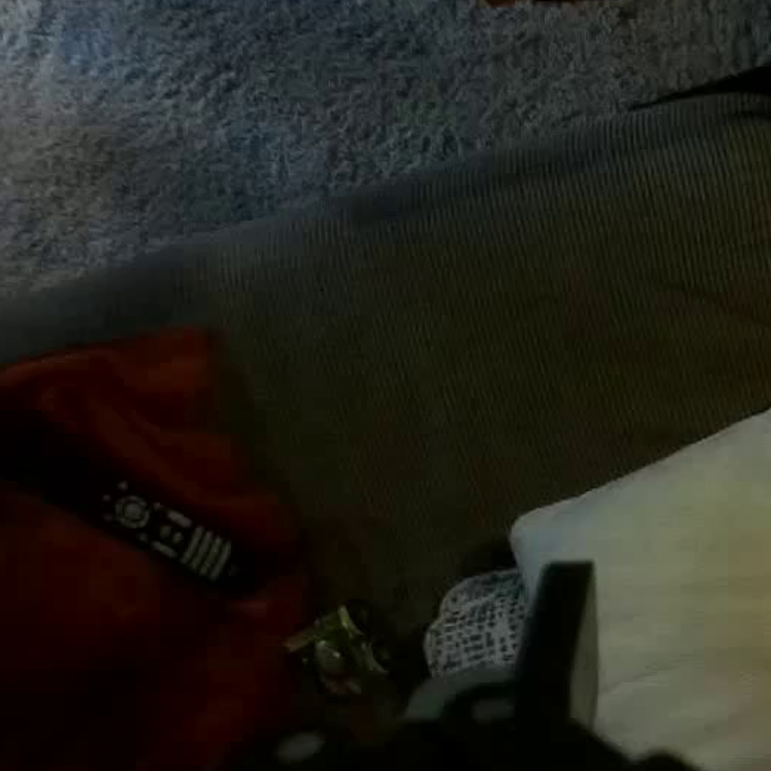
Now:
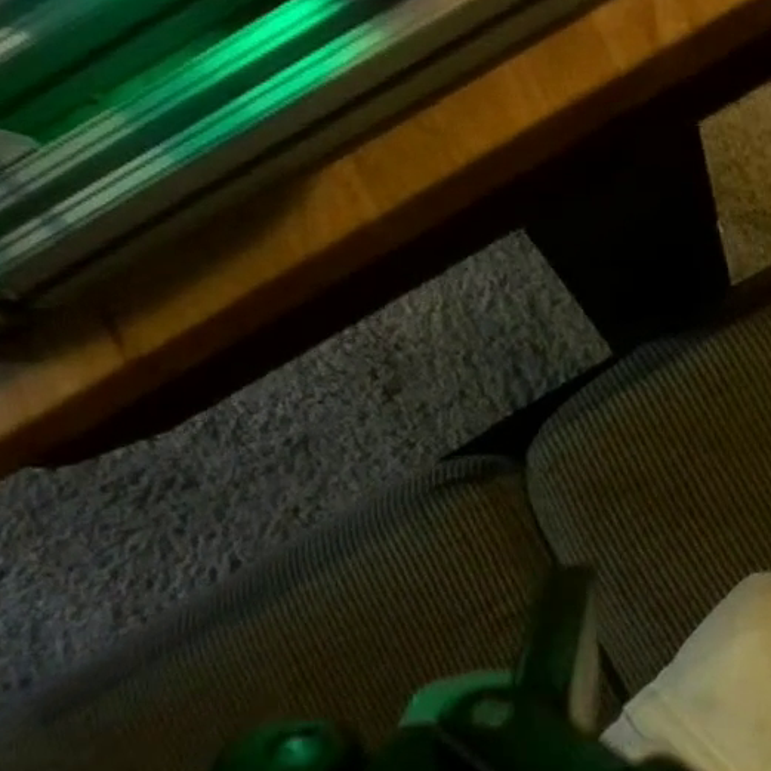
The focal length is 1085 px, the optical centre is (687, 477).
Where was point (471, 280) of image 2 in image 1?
out of view
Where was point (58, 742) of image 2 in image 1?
[370, 241]
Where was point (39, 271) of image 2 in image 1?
out of view
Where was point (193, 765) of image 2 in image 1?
[480, 290]
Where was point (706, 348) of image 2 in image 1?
out of view
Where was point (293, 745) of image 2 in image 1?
on the gripper
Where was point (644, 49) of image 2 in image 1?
out of view
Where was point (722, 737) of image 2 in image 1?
out of view
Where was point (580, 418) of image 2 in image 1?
out of view
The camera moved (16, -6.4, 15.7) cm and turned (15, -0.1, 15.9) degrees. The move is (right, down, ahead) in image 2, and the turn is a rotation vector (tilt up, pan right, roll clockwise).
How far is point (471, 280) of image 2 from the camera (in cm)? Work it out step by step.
Match in image 1: out of view, so can't triangulate
Estimated depth ≈ 122.6 cm
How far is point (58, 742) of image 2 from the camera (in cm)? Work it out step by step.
Match in image 1: (370, 241)
Lens distortion: small
With the camera's turn undone = (370, 241) rotated by (-15, 0.1, -15.9) degrees = (363, 619)
Shift in x = 363 - 58 = 305 px
Pixels from centre = 363 - 687 = -324 px
Depth = (focal length * move right - pixels from centre * move ahead) / shift = (1085 * 16 - (-324) * 15.7) / 305 = (17360 - (-5086.8)) / 305 = 22446.8 / 305 = 73.6 cm
